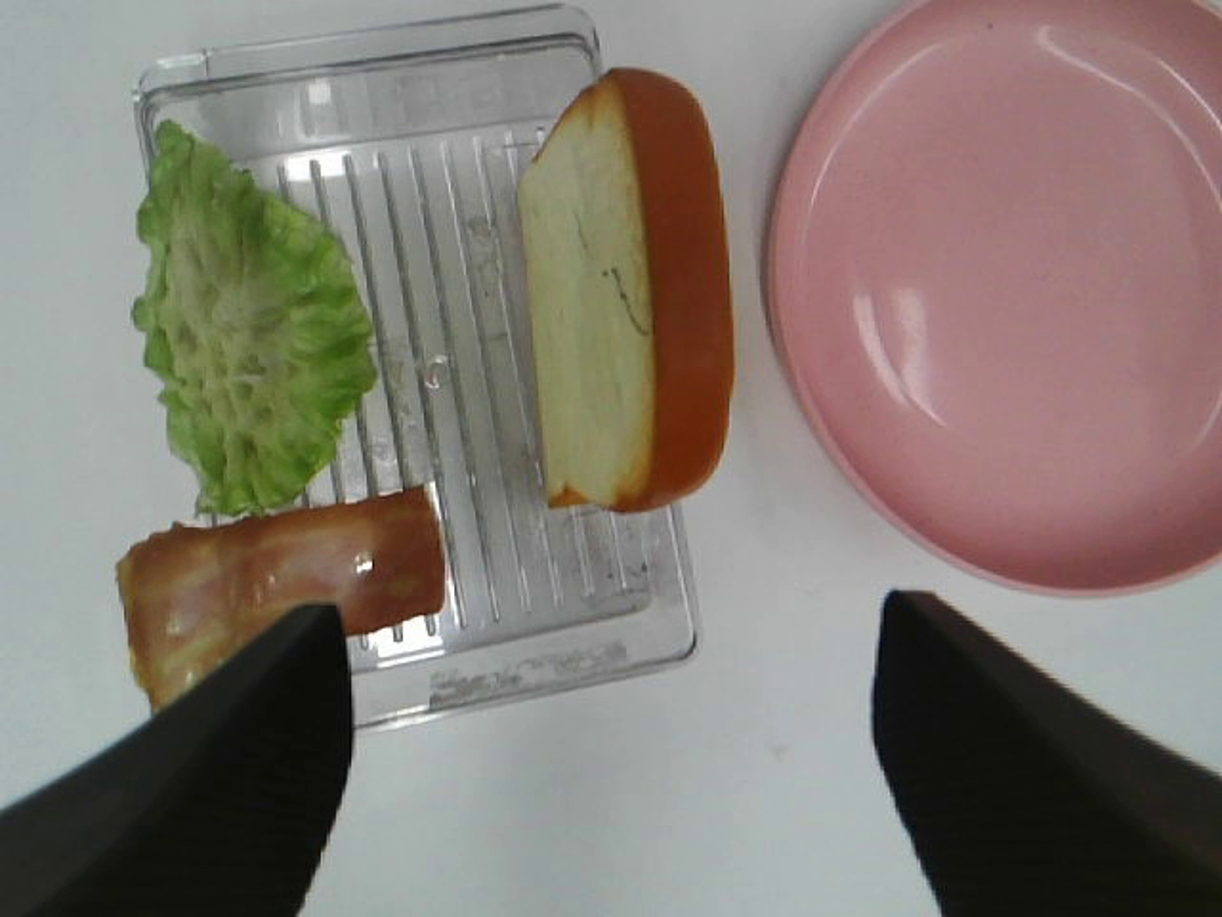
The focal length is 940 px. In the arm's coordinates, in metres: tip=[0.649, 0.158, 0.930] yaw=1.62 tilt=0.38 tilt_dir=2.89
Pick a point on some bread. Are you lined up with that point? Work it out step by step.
Bread: pixel (623, 289)
Spot straight below the gripper: (527, 507)
Offset right in the picture ~ 0.015 m
Offset up in the picture ~ 0.059 m
Picture right, in the arm's axes = (cos(yaw), sin(yaw)) = (cos(1.62), sin(1.62)) = (-0.049, 0.999)
Picture up, in the arm's axes = (-sin(yaw), cos(yaw)) = (-0.999, -0.049)
Move = offset right * picture right + offset up * picture up = 0.015 * (-0.049, 0.999) + 0.059 * (-0.999, -0.049) = (-0.060, 0.012) m
Goal = tip + move = (0.649, 0.158) + (-0.060, 0.012) = (0.589, 0.170) m
Distance to move = sqrt((-0.060)**2 + 0.012**2) = 0.061 m
Lined up (within 0.02 m)? 0.061 >= 0.02, so no
